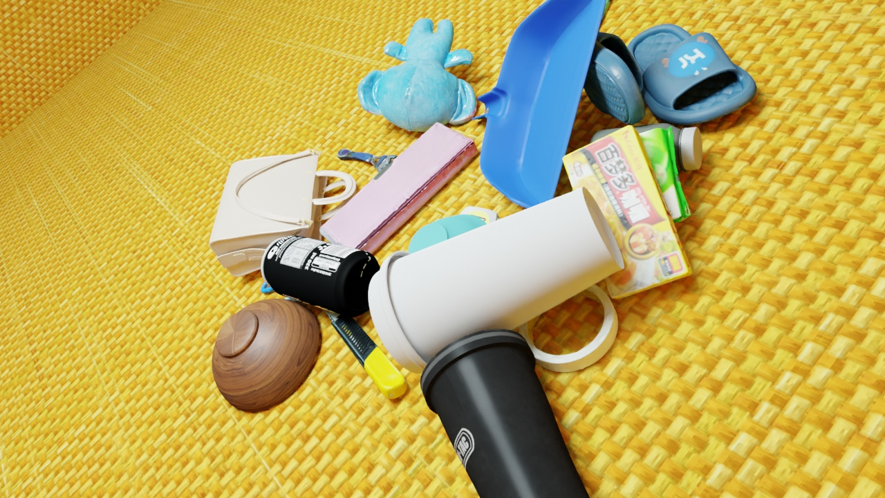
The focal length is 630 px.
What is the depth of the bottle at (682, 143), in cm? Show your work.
Opposite edges: (591, 138), (702, 150)
Real size across the view ~ 11.9 cm
Size in the image = sqrt((702 - 591)**2 + (150 - 138)**2) = 112 px
Depth = focal length * real size / size in the image = 630 * 11.9 / 112 = 66.9 cm
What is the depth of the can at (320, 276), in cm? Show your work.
Opposite edges: (262, 259), (368, 287)
Real size across the view ~ 13.5 cm
Size in the image = sqrt((368 - 262)**2 + (287 - 259)**2) = 110 px
Depth = focal length * real size / size in the image = 630 * 13.5 / 110 = 77.3 cm
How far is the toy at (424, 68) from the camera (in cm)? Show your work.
Opposite edges: (357, 94), (475, 94)
Real size across the view ~ 17.8 cm
Size in the image = 475 - 357 = 118 px
Depth = focal length * real size / size in the image = 630 * 17.8 / 118 = 95.0 cm
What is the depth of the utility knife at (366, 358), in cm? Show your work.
Opposite edges: (330, 311), (396, 398)
Real size across the view ~ 12.7 cm
Size in the image = sqrt((396 - 330)**2 + (398 - 311)**2) = 109 px
Depth = focal length * real size / size in the image = 630 * 12.7 / 109 = 73.4 cm
